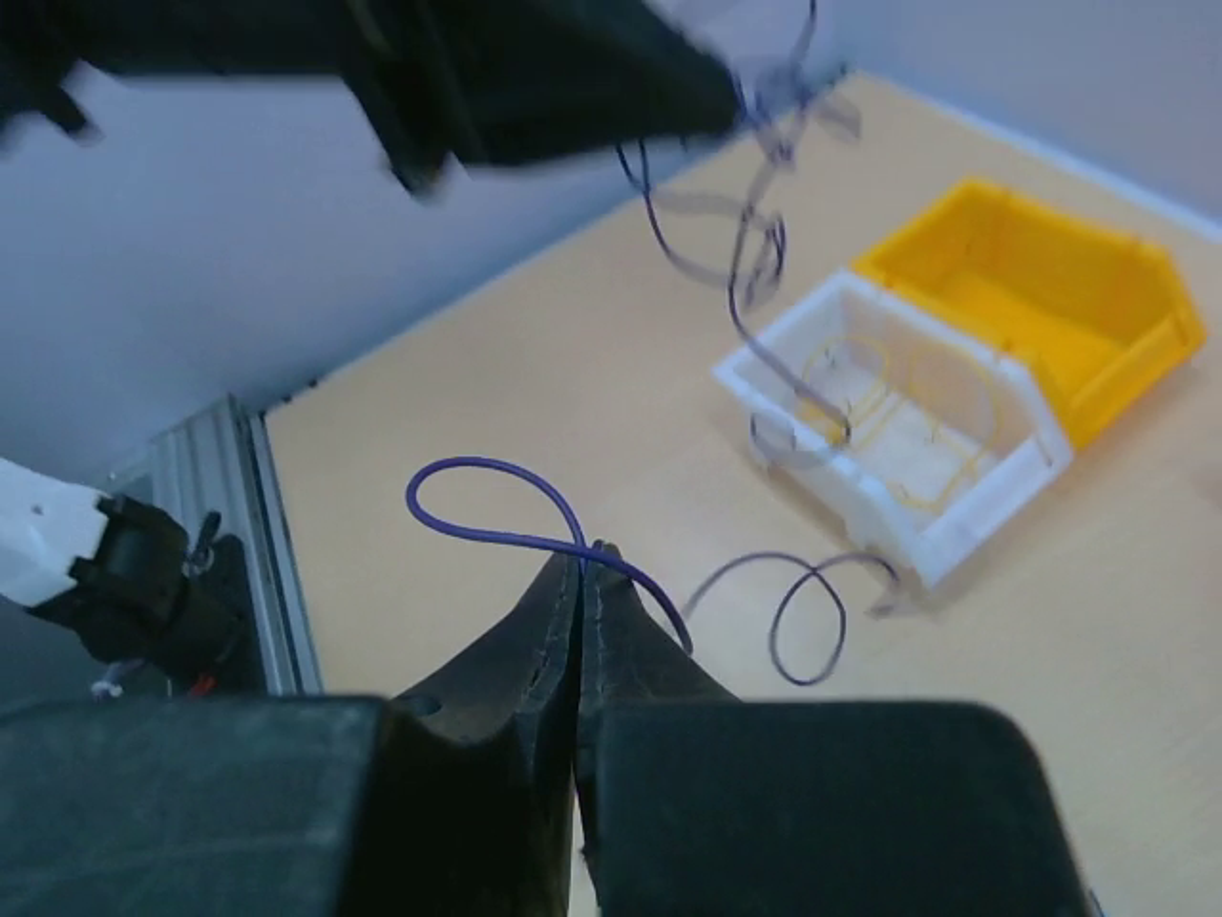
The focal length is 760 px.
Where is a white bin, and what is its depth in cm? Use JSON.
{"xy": [957, 444], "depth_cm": 49.0}
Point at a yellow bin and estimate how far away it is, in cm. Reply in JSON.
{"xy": [1083, 300], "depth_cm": 50.1}
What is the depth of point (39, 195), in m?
0.595
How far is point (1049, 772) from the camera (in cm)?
37.2
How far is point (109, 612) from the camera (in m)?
0.480
